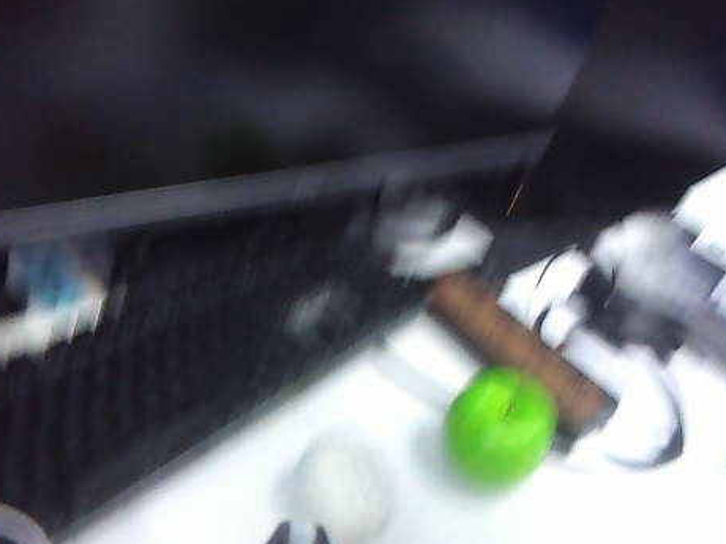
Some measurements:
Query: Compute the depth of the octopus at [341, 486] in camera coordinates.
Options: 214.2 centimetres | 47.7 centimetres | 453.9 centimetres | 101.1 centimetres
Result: 47.7 centimetres
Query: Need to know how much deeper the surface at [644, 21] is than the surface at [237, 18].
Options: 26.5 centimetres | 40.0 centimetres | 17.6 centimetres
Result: 26.5 centimetres
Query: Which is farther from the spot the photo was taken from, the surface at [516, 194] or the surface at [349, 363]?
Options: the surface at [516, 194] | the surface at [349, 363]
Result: the surface at [516, 194]
